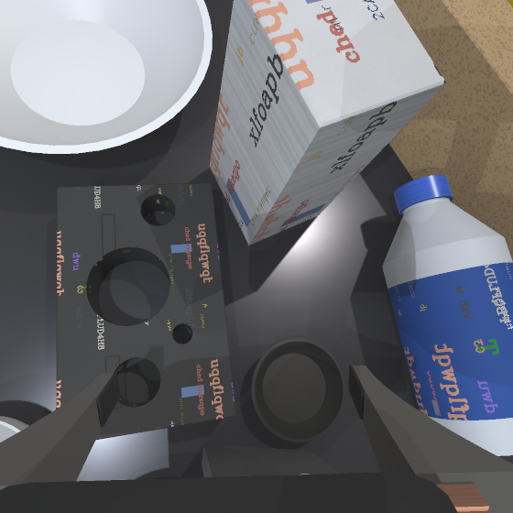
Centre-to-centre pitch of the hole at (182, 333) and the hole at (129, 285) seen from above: 0.035 metres
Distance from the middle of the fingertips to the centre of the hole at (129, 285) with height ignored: 0.060 metres
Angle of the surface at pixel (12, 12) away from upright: 47 deg
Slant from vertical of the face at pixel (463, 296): 58 deg
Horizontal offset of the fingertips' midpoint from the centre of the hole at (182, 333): 0.026 metres
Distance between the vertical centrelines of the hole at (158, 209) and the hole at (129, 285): 0.042 metres
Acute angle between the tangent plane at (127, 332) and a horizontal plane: 0 deg
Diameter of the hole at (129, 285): 0.039 metres
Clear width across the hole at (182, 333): 0.010 metres
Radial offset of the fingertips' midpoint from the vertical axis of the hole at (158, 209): 0.088 metres
